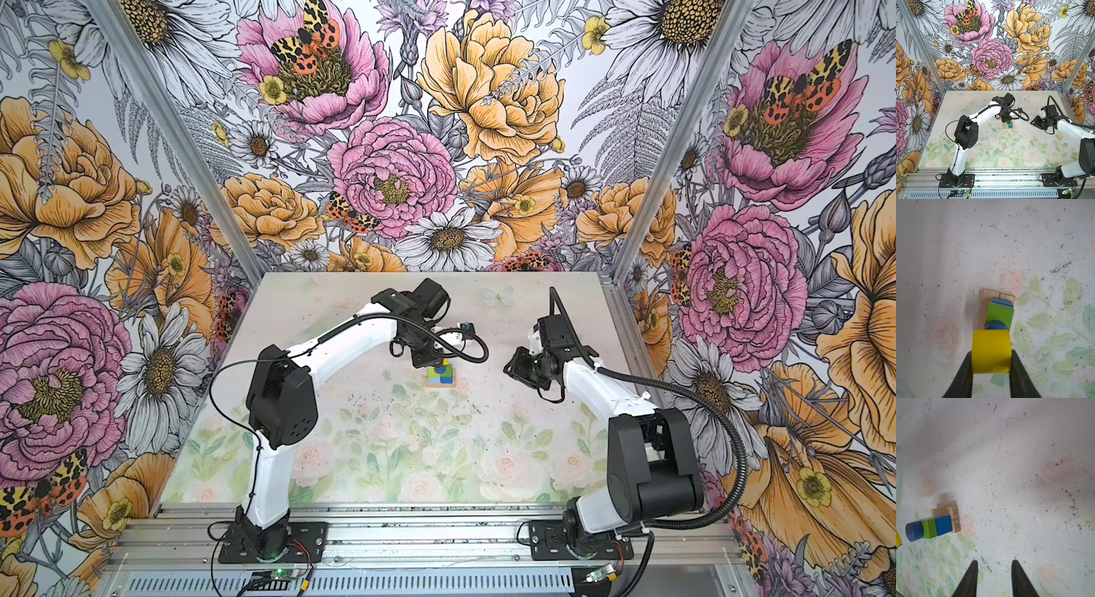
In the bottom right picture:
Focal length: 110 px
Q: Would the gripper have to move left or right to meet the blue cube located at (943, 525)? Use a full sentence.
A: Measured against the claw, the blue cube located at (943, 525) lies left.
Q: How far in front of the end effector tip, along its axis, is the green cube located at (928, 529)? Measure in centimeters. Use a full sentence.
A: The remaining forward travel before the fingers are even with the green cube located at (928, 529) is 9.0 cm.
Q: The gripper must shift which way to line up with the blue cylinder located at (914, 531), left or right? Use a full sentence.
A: For alignment with the blue cylinder located at (914, 531), the direction of travel is left.
